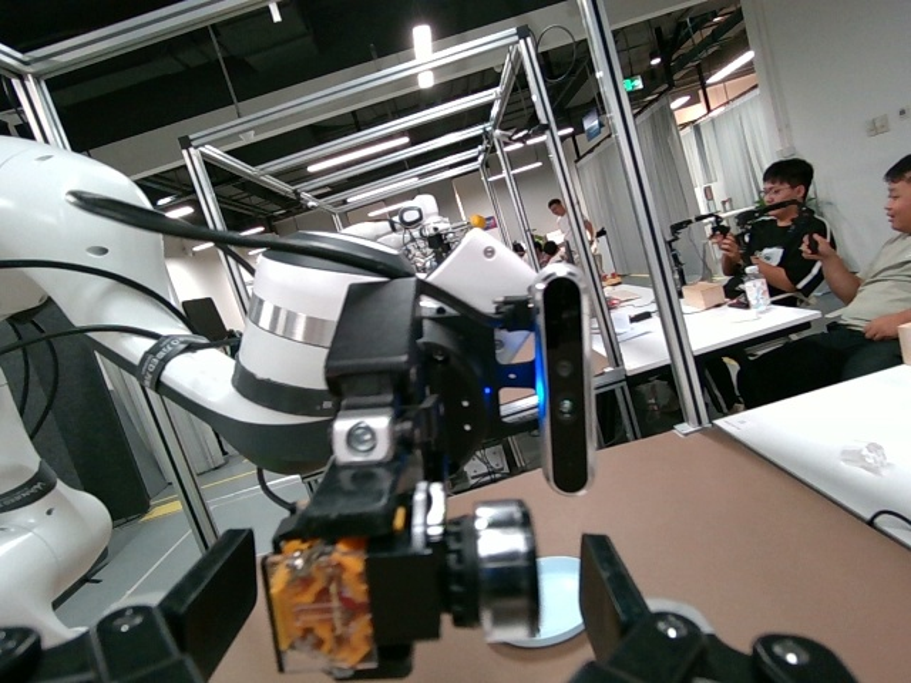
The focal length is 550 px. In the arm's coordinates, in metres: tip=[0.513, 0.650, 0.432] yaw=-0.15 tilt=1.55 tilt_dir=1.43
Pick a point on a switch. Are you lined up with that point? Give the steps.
Switch: at (404, 584)
Spot straight below the gripper: below the image
Offset right in the image: about -0.013 m
Offset up in the image: about 0.011 m
Image right, in the arm's axes = (cos(yaw), sin(yaw)) = (cos(-0.15), sin(-0.15)) = (0.989, -0.149)
Image up, in the arm's axes = (-sin(yaw), cos(yaw)) = (0.149, 0.989)
Move = offset right * image right + offset up * image up = -0.013 * (0.989, -0.149) + 0.011 * (0.149, 0.989) = (-0.011, 0.013) m
New position = tip + move = (0.513, 0.650) + (-0.011, 0.013) = (0.502, 0.663) m
Length of the move = sqrt((-0.011)^2 + 0.013^2) = 0.017 m
Lined up (within 0.02 m)? 0.017 < 0.02, so yes
